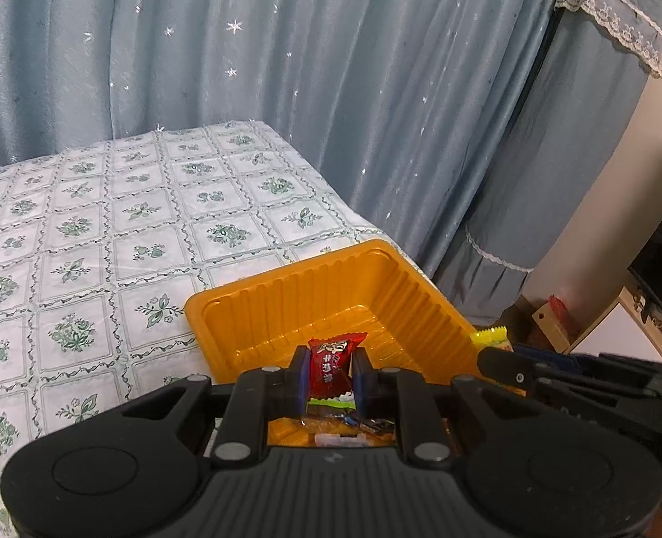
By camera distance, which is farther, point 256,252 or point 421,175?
point 421,175

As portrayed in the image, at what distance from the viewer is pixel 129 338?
27.3cm

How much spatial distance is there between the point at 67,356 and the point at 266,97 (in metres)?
0.655

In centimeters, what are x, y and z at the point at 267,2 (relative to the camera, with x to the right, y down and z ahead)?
(-12.4, -51.9, 50.4)

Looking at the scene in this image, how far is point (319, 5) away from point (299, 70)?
6.96 inches

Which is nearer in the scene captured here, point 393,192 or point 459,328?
point 459,328

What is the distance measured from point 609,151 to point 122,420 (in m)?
1.349

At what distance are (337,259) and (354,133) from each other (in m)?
0.660

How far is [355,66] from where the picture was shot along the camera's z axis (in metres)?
0.760

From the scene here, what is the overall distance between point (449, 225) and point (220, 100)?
1.019 meters

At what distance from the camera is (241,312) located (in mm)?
276

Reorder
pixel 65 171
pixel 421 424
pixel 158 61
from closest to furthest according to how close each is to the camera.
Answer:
pixel 421 424
pixel 65 171
pixel 158 61

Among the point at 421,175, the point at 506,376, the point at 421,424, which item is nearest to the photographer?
the point at 421,424

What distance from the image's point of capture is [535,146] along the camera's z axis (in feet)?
2.978

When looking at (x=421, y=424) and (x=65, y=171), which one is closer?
(x=421, y=424)

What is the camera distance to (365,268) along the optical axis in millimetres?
344

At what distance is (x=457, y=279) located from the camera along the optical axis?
1.343 meters

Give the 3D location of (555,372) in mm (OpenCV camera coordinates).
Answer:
(112, 51, 137)

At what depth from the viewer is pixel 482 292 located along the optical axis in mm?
1307

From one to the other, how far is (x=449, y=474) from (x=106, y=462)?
66 millimetres

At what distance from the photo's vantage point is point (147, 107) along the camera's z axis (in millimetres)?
578

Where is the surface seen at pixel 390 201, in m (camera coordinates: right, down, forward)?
(0.228, -0.259, 1.281)

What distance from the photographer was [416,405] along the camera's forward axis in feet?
0.259
